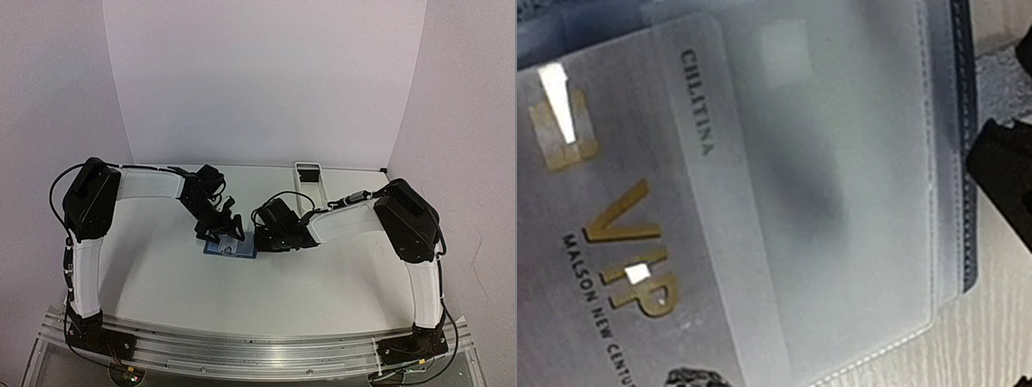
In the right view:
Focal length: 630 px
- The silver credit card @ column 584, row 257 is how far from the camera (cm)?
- 10.4 cm
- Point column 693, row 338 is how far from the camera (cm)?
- 12.3 cm
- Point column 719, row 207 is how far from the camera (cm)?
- 11.4 cm
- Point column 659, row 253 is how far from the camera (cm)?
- 11.1 cm
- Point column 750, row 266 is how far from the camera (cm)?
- 12.3 cm
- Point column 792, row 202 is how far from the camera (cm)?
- 12.2 cm
